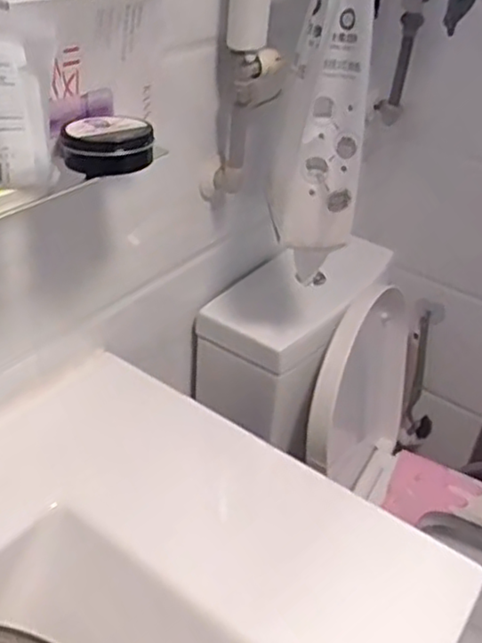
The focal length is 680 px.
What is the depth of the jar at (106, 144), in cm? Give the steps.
Edges: (58, 152), (154, 139)
Real size: about 8.9 cm
Size in pixels = sqrt((154 - 58)^2 + (152 - 139)^2) = 97 px
Distance = focal length * real size / size in pixels = 680 * 8.9 / 97 = 62.4 cm
